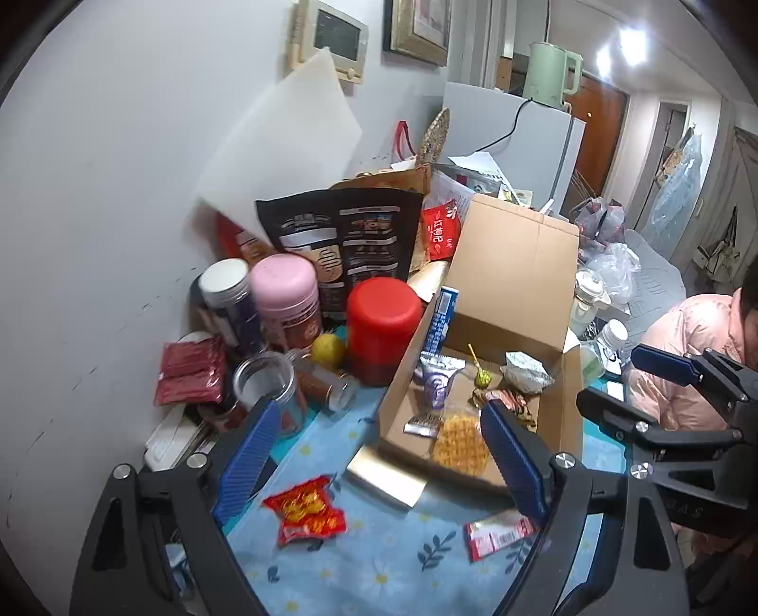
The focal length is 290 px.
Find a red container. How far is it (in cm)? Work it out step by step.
Position in the image: (383, 306)
Edges: (347, 315), (408, 344)
Span in pixels = sqrt((408 - 347)^2 + (344 - 315)^2) = 68 px
Real span ≈ 8.9 cm
Depth = focal length * real span / span in pixels = 290 * 8.9 / 68 = 38.0 cm
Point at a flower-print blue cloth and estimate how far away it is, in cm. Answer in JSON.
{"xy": [396, 561], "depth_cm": 27.4}
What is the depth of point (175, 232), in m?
0.307
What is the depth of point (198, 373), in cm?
32.2
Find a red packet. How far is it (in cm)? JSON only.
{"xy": [443, 223], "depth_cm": 58.9}
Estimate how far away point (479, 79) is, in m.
1.063
